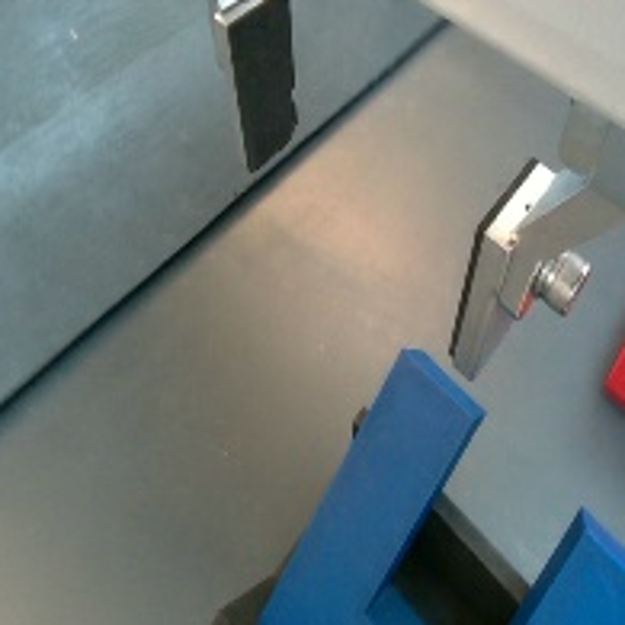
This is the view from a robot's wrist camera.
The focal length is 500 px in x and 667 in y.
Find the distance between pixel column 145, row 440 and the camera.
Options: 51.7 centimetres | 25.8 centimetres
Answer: 25.8 centimetres
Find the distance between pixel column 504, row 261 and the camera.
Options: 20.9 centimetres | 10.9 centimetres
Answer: 10.9 centimetres
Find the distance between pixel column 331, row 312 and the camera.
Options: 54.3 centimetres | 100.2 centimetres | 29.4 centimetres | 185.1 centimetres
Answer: 29.4 centimetres
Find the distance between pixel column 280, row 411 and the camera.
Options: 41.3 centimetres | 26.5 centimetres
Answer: 26.5 centimetres
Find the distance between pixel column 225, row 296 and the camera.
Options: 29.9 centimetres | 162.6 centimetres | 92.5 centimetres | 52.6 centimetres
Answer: 29.9 centimetres
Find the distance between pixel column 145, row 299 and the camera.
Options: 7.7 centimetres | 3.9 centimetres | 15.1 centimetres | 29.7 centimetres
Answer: 29.7 centimetres
